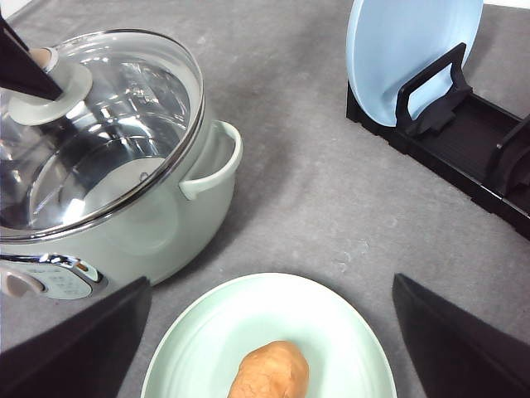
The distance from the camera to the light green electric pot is 439mm.
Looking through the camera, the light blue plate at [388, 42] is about 397mm away.
